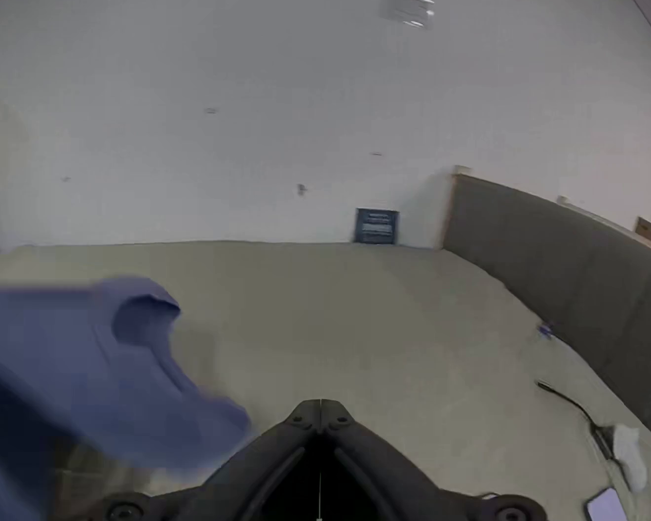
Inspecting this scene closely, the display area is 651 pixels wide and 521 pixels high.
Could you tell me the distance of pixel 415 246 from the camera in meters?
1.159

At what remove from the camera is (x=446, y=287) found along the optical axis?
0.719 metres

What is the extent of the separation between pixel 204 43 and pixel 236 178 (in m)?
0.523

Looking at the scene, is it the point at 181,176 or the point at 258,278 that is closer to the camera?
the point at 258,278

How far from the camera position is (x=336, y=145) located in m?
0.960

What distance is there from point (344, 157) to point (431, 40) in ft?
2.043

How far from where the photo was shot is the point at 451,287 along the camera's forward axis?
28.29 inches

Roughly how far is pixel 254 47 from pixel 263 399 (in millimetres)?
1035

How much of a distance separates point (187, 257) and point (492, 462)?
0.905 metres

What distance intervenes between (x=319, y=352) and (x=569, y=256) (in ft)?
1.999

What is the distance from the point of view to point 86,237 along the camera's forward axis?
891mm

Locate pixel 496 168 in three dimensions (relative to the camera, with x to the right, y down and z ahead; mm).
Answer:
(770, -426, 1085)

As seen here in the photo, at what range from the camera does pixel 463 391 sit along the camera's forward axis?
38.8 cm

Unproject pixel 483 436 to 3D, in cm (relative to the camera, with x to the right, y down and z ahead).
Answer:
(23.0, 25.0, 31.0)

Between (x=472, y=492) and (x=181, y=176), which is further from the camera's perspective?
(x=181, y=176)

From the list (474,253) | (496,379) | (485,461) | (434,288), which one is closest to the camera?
(485,461)

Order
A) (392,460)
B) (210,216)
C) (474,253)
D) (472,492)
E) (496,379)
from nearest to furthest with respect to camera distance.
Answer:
(392,460) → (472,492) → (496,379) → (474,253) → (210,216)

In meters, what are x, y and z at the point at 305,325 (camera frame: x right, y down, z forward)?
(-0.039, 0.128, 0.542)

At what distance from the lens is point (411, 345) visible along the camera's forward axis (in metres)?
0.497

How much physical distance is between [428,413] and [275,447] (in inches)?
14.57

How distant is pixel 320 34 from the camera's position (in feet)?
2.595

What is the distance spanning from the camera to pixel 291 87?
2.809ft
